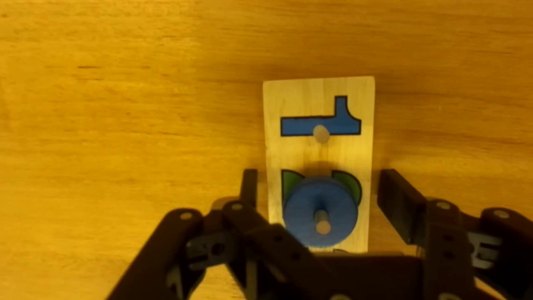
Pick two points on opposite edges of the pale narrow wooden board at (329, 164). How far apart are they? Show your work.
Real size ~ 5.7 cm
Edges: (266, 164), (371, 164)
Size in the image = 371 - 266 = 105 px
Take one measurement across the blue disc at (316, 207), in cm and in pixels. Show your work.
Real size ~ 3.8 cm
Edges: (294, 187), (347, 236)
Size in the image = sqrt((347 - 294)**2 + (236 - 187)**2) = 72 px
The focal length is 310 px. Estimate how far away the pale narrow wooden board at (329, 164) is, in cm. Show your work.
Distance = focal length * real size / size in the image = 310 * 5.7 / 105 = 16.8 cm
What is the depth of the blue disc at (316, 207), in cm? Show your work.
Distance = focal length * real size / size in the image = 310 * 3.8 / 72 = 16.4 cm
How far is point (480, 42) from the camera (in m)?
0.147
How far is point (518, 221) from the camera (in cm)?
11.0
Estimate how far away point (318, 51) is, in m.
0.154
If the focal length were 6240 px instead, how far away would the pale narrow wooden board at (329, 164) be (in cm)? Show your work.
Distance = focal length * real size / size in the image = 6240 * 5.7 / 105 = 338.7 cm
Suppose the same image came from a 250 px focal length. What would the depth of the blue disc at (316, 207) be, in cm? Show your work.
Distance = focal length * real size / size in the image = 250 * 3.8 / 72 = 13.2 cm
